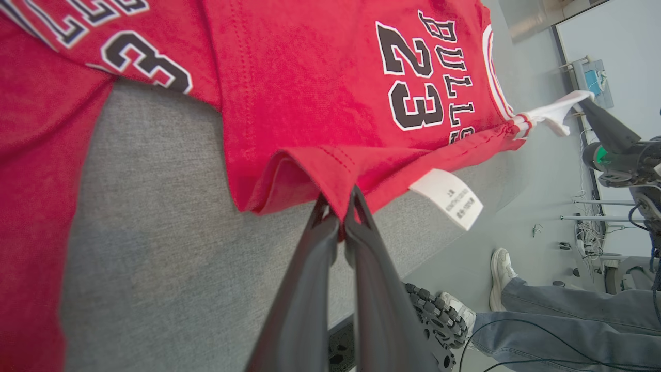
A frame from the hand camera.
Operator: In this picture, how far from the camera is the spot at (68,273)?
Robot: 9.1cm
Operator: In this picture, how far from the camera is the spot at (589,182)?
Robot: 254.5cm
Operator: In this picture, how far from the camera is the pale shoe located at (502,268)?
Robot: 99.8cm
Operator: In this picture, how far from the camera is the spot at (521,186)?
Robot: 46.0cm
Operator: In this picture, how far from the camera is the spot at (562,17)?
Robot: 281.2cm
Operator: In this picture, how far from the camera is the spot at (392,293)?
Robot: 6.3cm
